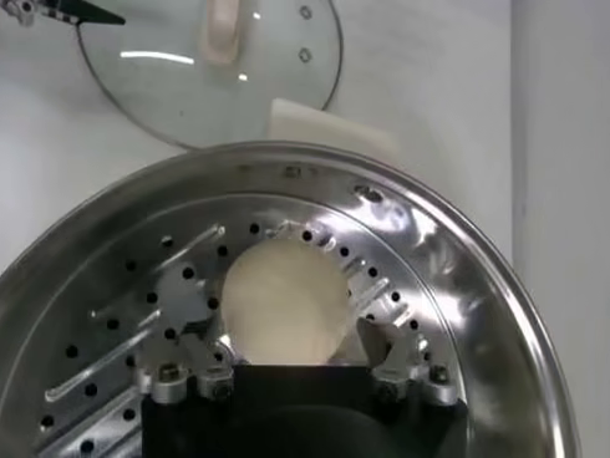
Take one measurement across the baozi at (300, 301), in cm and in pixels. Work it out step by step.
Physical size ≈ 7.3 cm
Edges: (219, 301), (350, 301)
Size in pixels = 350 - 219 = 131 px
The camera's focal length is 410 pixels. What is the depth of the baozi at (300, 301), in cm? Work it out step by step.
Depth = focal length · physical size / size in pixels = 410 · 7.3 / 131 = 22.8 cm
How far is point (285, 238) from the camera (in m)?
0.26
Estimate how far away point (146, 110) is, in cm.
39.8
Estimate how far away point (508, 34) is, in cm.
54.8
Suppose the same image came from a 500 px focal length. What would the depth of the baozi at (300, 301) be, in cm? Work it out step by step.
Depth = focal length · physical size / size in pixels = 500 · 7.3 / 131 = 27.9 cm
